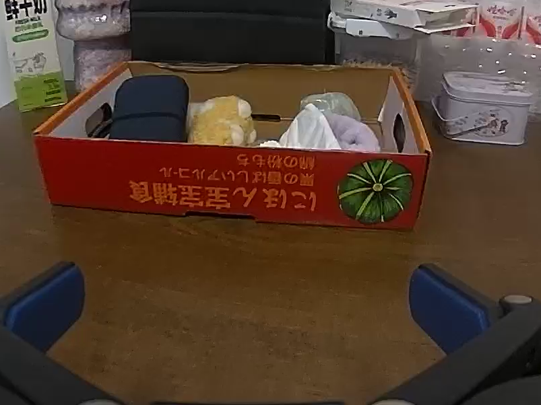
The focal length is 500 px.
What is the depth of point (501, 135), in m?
0.534
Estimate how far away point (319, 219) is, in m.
0.399
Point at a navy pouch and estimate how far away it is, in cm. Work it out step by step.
Location: (150, 112)
Edges: (113, 106), (188, 109)
Span in pixels = sqrt((188 - 113)**2 + (109 - 106)**2) = 75 px
True span ~ 7.4 cm
Distance from the camera = focal length * true span / span in pixels = 500 * 7.4 / 75 = 49.3 cm
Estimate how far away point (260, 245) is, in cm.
38.4
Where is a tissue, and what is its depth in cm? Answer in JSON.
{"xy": [312, 128], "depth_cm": 43.5}
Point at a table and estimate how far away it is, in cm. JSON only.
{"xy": [248, 270], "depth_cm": 35.6}
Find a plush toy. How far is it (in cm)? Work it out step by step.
Location: (224, 122)
Edges: (188, 120), (252, 120)
Span in pixels = 252 - 188 = 64 px
True span ~ 6.4 cm
Distance from the camera = focal length * true span / span in pixels = 500 * 6.4 / 64 = 50.0 cm
